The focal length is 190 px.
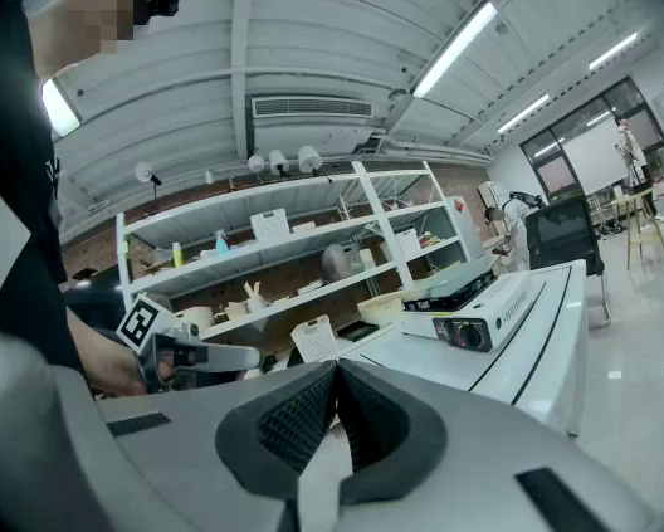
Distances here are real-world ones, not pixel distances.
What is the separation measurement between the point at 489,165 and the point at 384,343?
5831mm

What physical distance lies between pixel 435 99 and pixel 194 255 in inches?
141.60

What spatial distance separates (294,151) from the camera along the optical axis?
6.361 ft

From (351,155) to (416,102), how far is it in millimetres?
1060

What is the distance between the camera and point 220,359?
19.2 cm

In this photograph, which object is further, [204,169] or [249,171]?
[249,171]

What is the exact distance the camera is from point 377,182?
1825mm

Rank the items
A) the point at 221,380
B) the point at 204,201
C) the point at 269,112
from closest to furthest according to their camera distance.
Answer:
the point at 221,380 < the point at 204,201 < the point at 269,112

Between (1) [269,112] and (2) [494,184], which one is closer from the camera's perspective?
(1) [269,112]

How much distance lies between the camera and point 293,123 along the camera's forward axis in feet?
5.292

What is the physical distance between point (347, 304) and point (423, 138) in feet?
10.421

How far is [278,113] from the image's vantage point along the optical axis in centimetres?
142.1

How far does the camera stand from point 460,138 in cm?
286.6

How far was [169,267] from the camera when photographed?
1.167 metres

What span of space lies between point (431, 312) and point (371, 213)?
1983 mm

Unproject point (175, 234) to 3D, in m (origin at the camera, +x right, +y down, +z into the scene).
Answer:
(-1.306, -0.257, 1.327)

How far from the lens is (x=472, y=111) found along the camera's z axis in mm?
2240

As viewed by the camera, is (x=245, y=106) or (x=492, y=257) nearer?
(x=245, y=106)

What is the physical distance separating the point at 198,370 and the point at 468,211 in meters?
2.836

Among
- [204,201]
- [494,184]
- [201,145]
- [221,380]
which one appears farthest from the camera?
[494,184]

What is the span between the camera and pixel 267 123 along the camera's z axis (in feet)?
4.972

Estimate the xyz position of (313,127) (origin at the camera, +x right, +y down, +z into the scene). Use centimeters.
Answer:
(-19.5, -140.3, 167.4)

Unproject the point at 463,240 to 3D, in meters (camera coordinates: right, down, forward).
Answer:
(1.457, -0.277, 1.842)
